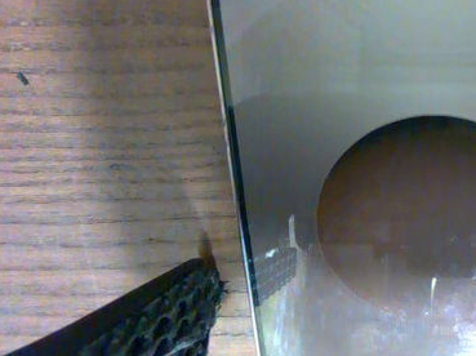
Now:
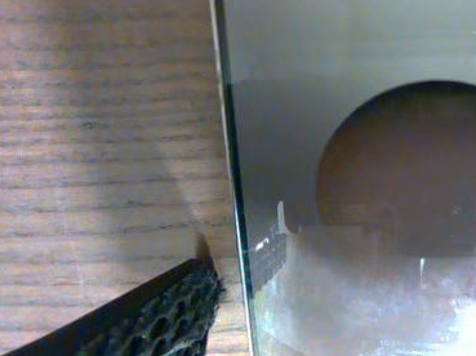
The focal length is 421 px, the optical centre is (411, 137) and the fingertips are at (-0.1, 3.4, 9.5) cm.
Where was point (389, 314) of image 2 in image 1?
[393, 341]
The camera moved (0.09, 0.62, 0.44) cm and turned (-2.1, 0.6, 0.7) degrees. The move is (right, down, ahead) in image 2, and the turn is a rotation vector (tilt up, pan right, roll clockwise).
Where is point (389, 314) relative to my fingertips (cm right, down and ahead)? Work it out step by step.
In image 1: (393, 341)
Lens distortion: small
Corrected for the turn = (393, 341) rotated by (2.1, -0.6, -0.7) degrees = (391, 323)
Shift in y = 323 − 314 = 9 px, too small to triangulate
Depth by eye ≈ 9.9 cm
Right of the camera = (x − centre x) × depth / focal length = (389 − 411) × 9.9 / 421 = -0.5 cm
Down from the camera = (y − centre y) × depth / focal length = (314 − 137) × 9.9 / 421 = 4.2 cm
Offset = (right, down, depth) − fingertips = (-0.5, 4.2, 9.9) − (-0.1, 3.4, 9.5) = (-0.4, 0.8, 0.4) cm
Between the fingers? yes
